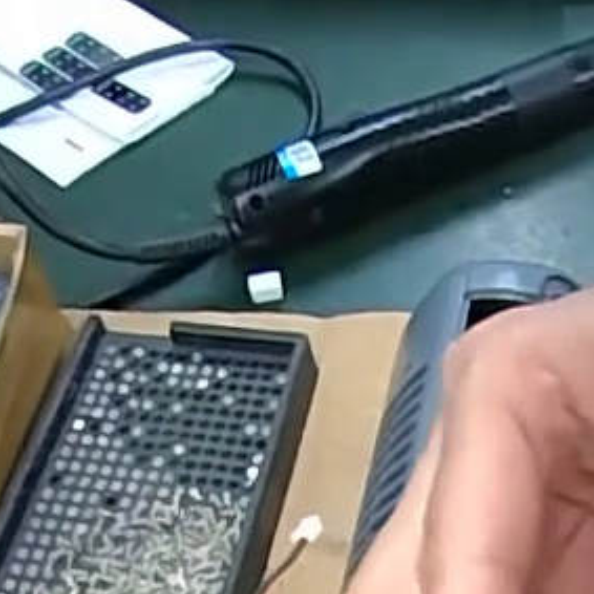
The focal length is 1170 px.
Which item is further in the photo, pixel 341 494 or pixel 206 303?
pixel 206 303

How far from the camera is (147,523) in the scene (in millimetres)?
409

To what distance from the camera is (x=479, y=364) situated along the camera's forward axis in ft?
0.674

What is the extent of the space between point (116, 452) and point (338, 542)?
0.291 ft

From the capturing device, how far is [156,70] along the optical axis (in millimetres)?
602

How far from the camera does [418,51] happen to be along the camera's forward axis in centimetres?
60.7

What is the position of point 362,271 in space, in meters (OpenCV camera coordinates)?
(0.028, -0.011, 0.502)

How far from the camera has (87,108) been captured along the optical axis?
596 millimetres

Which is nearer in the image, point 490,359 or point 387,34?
point 490,359

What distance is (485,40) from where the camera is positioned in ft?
1.931

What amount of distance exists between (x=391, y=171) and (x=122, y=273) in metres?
0.122

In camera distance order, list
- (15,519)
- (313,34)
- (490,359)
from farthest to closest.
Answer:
(313,34)
(15,519)
(490,359)

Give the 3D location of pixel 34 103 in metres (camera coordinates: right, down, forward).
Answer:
(-0.131, -0.097, 0.605)

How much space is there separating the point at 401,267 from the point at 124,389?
130 mm

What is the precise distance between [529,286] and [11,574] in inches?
7.76

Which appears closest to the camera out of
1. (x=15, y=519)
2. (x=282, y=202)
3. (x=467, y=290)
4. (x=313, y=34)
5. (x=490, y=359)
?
(x=490, y=359)

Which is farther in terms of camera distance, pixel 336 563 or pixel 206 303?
pixel 206 303

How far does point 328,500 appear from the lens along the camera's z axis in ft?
1.371

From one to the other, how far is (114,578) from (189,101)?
0.279 meters

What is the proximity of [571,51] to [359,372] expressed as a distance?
7.38 inches

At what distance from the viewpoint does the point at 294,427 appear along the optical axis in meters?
0.432

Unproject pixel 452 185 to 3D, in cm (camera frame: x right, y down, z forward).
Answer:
(6.9, -4.9, 51.5)

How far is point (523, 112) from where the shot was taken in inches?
20.39
